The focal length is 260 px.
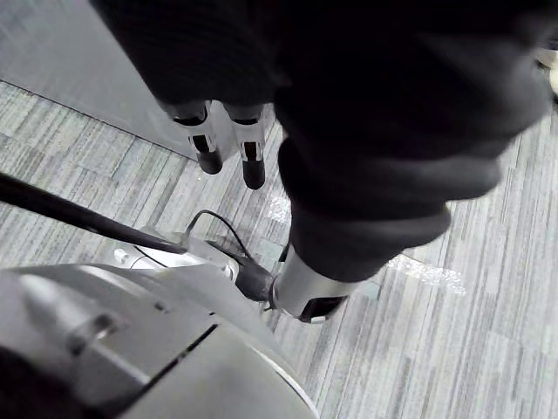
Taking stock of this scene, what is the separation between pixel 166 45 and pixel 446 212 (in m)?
0.096

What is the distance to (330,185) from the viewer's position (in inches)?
2.69

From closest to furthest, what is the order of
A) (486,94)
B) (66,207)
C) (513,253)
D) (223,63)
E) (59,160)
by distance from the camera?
(486,94) < (223,63) < (66,207) < (59,160) < (513,253)

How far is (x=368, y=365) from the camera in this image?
637 millimetres

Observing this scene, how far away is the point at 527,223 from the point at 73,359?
1024 millimetres

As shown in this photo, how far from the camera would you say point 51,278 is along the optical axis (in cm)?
12.2

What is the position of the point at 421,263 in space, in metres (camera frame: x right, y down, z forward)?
(0.353, 0.119, 0.691)

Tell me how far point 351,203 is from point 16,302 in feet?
0.453

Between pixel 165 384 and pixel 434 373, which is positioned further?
pixel 434 373

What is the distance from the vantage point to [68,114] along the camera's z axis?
0.589m

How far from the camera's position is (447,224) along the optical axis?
76 millimetres

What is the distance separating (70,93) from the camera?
59.6 cm

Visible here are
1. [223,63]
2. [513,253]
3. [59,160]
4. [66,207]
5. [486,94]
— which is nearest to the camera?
[486,94]

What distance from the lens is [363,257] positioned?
0.287ft

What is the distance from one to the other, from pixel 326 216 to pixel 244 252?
0.561 meters

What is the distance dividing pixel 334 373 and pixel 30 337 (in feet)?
2.123

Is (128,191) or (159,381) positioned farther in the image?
(128,191)

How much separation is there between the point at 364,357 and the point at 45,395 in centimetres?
67.5

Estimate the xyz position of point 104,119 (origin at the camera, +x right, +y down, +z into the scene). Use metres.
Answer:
(-0.422, -0.228, 0.605)

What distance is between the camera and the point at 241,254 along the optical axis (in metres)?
0.621

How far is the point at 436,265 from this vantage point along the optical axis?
0.698 meters

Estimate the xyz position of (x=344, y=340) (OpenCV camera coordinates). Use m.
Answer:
(0.138, 0.295, 0.631)

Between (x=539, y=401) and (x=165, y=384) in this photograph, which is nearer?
(x=165, y=384)
